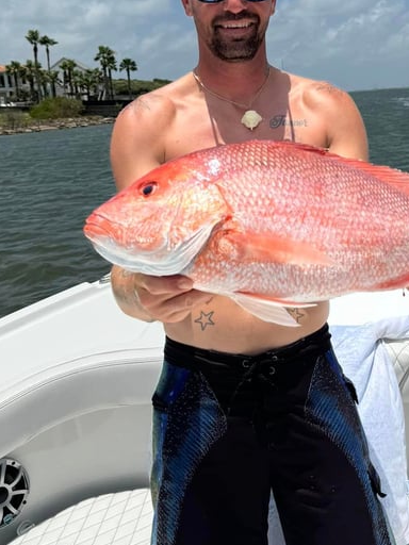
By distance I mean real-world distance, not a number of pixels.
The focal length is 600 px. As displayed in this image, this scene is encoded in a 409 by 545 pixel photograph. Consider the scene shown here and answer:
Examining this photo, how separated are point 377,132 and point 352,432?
116 feet

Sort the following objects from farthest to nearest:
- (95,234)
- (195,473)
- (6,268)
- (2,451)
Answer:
(6,268), (2,451), (195,473), (95,234)

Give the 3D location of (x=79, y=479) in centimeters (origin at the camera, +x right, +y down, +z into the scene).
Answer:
(-68, 114, 359)

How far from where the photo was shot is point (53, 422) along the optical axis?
10.6 feet

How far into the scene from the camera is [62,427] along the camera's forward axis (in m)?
3.40

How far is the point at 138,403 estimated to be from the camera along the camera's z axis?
10.8 feet

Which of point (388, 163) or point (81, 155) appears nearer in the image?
point (388, 163)

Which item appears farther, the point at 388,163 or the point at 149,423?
the point at 388,163

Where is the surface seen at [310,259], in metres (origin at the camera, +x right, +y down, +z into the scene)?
(0.31, -0.04, 1.72)

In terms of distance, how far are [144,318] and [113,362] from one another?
133 cm

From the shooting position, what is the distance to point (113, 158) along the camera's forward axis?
233 cm

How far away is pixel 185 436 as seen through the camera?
2.16 m

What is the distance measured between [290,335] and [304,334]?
0.06 metres

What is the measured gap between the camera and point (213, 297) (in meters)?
2.01

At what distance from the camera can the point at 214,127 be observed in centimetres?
234

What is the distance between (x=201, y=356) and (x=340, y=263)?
68 centimetres

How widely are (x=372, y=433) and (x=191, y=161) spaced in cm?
162

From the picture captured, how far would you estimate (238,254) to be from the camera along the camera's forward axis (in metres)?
1.71

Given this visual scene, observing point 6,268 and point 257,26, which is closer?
point 257,26

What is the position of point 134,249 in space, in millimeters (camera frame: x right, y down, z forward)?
(-195, -69, 1729)

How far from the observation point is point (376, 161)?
69.9ft

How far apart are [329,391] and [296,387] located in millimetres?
129

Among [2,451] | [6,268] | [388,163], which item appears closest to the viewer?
[2,451]
